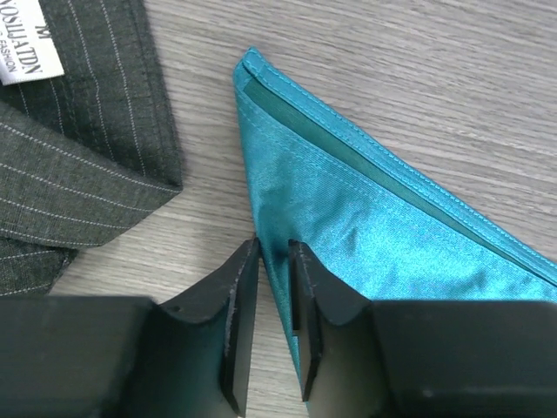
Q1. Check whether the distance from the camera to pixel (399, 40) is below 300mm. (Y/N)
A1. Y

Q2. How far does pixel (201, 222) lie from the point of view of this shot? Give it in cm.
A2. 14.7cm

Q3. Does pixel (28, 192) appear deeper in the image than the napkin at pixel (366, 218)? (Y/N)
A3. N

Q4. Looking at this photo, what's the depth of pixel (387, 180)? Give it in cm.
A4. 14.7cm

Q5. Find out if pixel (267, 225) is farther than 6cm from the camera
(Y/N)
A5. Y

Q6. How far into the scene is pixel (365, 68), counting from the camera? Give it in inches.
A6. 5.7in

